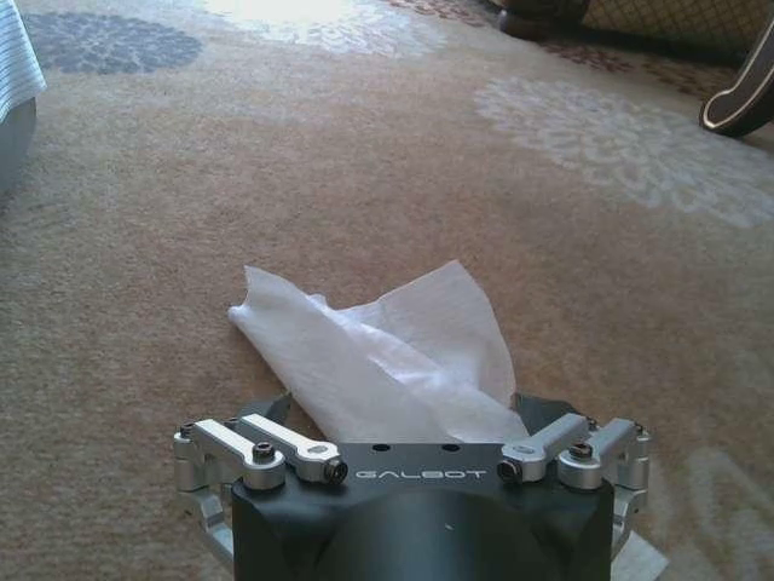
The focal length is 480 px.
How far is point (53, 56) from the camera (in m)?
0.52
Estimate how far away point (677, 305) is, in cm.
34.8
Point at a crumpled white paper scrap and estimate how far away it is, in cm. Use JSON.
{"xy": [385, 351], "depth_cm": 25.4}
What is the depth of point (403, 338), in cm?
27.2
